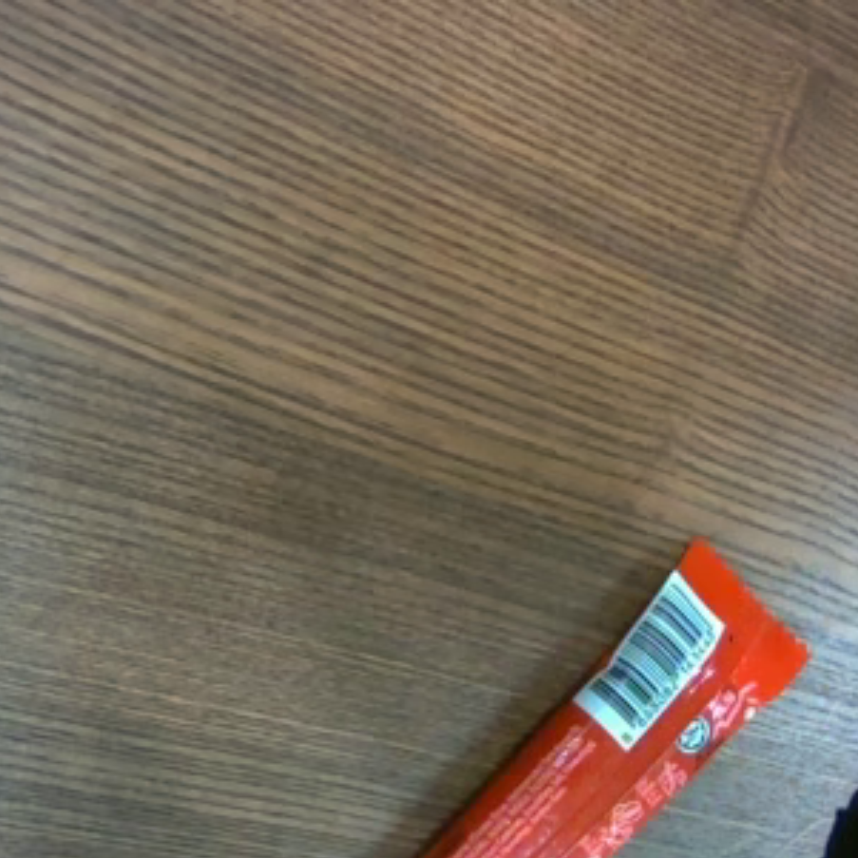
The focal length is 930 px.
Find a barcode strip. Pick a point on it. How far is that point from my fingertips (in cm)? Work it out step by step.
Where the fingertips would meet: pixel (367, 842), depth ≈ 9.5 cm
Barcode strip: pixel (674, 637), depth ≈ 17.7 cm
Forward = object depth - fingertip depth = 17.7 - 9.5 = 8.2 cm
Right of the fingertips ≈ 5.8 cm
Down from the fingertips ≈ -1.0 cm
Total distance = √(forward² + right² + down²) = √(8.2² + 5.8² + (-1.0)²) = 10.1 cm
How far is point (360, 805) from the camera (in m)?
0.17
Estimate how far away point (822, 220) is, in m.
0.18
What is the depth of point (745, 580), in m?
0.19
